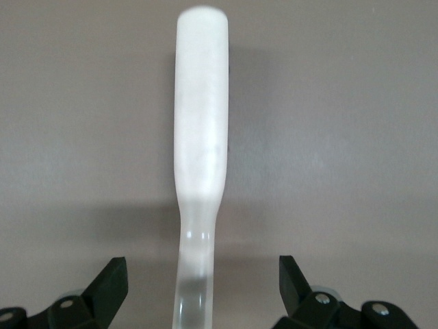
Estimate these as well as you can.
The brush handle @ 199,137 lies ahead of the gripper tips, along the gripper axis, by 0.023 metres.
